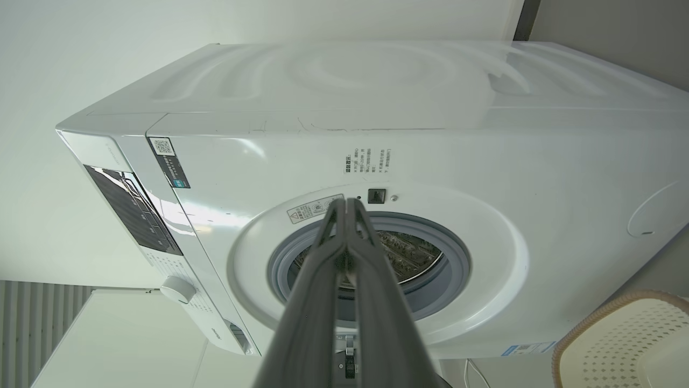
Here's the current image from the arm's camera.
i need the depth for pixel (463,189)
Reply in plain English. The camera depth at pixel (463,189) is 0.308 m.
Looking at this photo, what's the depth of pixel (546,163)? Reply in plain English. The camera is separated from pixel (546,163) by 0.288 m.
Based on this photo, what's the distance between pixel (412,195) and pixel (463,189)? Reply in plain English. The real-world distance between pixel (412,195) and pixel (463,189) is approximately 0.061 m.
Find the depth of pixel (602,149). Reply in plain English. Pixel (602,149) lies at roughly 0.278 m from the camera.
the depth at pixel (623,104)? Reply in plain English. In camera coordinates, pixel (623,104) has a depth of 0.323 m.
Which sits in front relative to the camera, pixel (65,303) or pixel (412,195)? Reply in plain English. Of pixel (65,303) and pixel (412,195), the one in front from the camera's view is pixel (412,195).
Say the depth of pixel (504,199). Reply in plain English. Pixel (504,199) is at a depth of 0.319 m.
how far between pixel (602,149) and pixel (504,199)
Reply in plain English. The distance of pixel (602,149) from pixel (504,199) is about 0.112 m.
